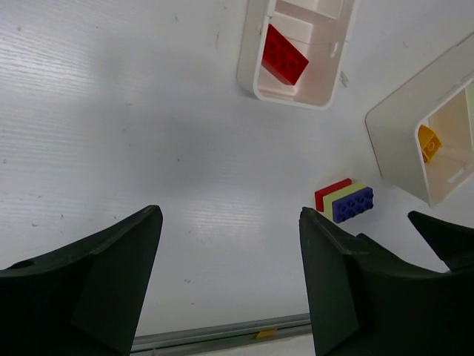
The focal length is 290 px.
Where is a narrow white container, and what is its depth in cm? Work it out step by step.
Position in the image: (316, 26)
Edge pixels: (242, 39), (342, 55)
Size in pixels = √((342 - 242)² + (55 - 39)²) = 101 px
Actual size ≈ 10.6 cm
Distance from the camera = focal length × actual size / size in pixels = 290 × 10.6 / 101 = 30.4 cm
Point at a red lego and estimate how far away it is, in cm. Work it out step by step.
Position in the image: (284, 61)
Edge pixels: (267, 69), (291, 44)
Size in pixels = √((291 - 267)² + (69 - 44)²) = 35 px
Actual size ≈ 3.6 cm
Distance from the camera = focal length × actual size / size in pixels = 290 × 3.6 / 35 = 29.8 cm
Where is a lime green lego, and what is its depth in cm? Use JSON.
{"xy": [356, 187], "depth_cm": 41.4}
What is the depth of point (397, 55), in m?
0.40
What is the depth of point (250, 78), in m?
0.28
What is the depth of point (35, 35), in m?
0.24
